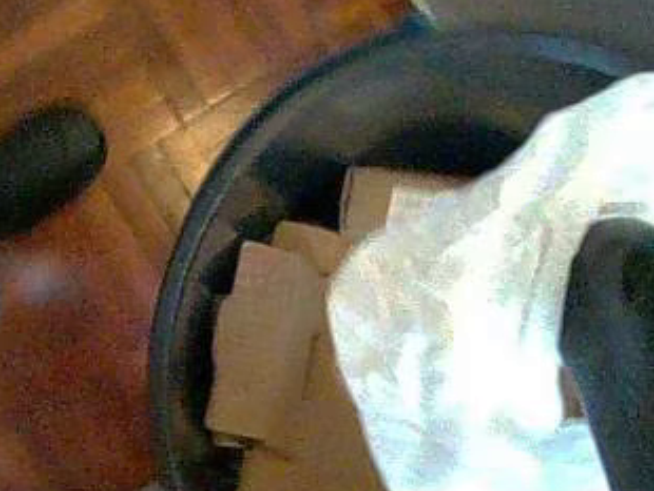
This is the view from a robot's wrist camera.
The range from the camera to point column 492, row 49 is 14 inches.
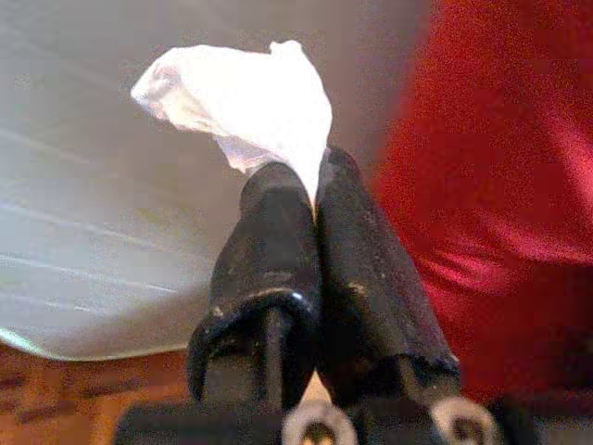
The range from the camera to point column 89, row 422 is 31 inches.
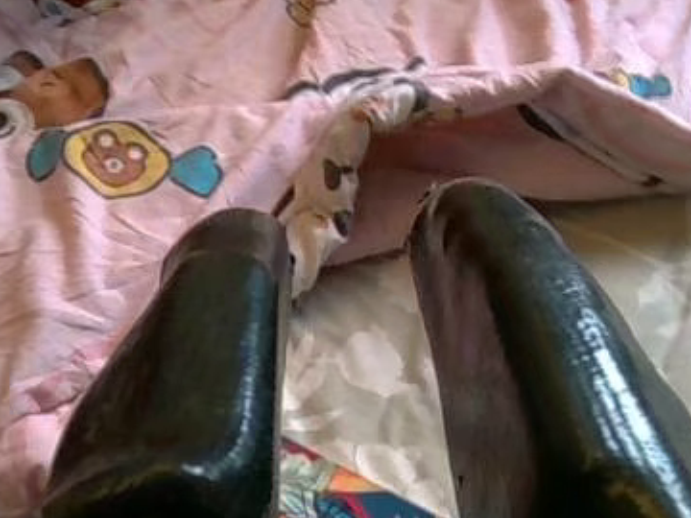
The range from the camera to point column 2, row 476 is 15 inches.
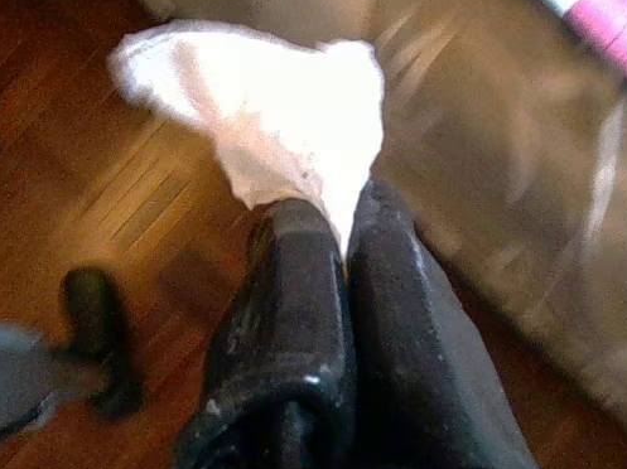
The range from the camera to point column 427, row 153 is 11 inches.
